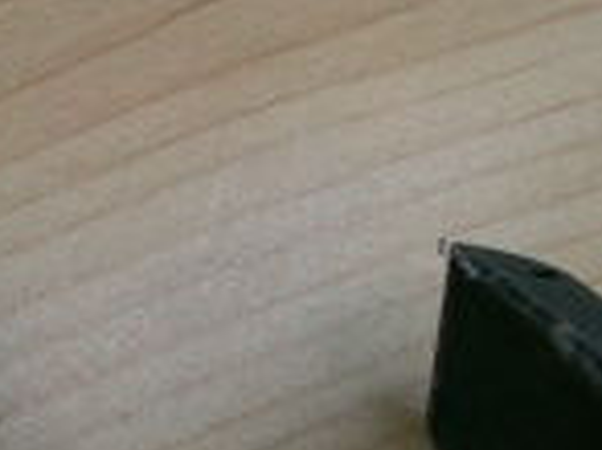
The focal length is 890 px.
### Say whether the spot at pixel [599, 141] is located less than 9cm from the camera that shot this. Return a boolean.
false

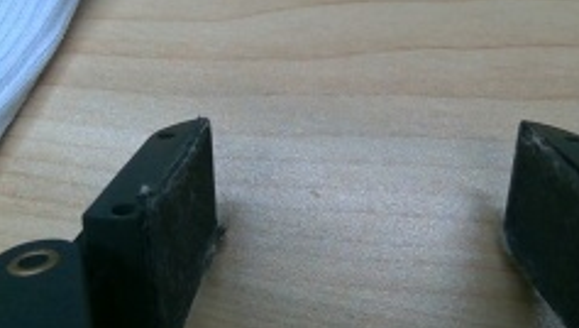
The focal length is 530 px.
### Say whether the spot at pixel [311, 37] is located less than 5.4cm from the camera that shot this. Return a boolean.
false

